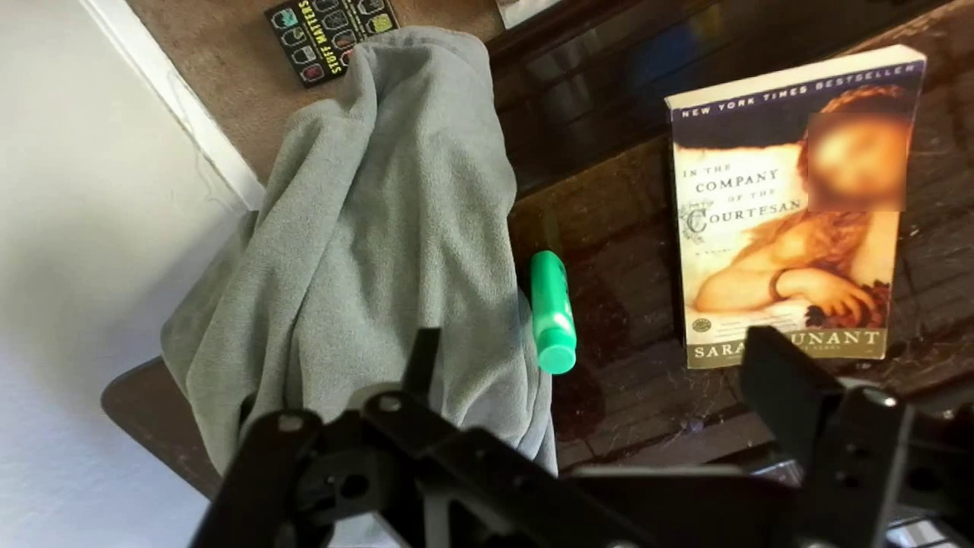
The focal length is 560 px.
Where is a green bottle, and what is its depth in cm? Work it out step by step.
Position in the image: (552, 304)
Edge pixels: (532, 315), (572, 310)
Size in the image = sqrt((572 - 532)**2 + (315 - 310)**2) = 40 px
Physical size ~ 2.5 cm
Distance = focal length * physical size / size in the image = 560 * 2.5 / 40 = 35.0 cm
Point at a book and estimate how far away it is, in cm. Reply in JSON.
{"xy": [784, 220], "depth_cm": 34.9}
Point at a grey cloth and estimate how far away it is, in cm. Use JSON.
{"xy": [412, 228], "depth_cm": 37.7}
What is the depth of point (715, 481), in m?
0.094
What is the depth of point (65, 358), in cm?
70.8
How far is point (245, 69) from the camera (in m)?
0.966
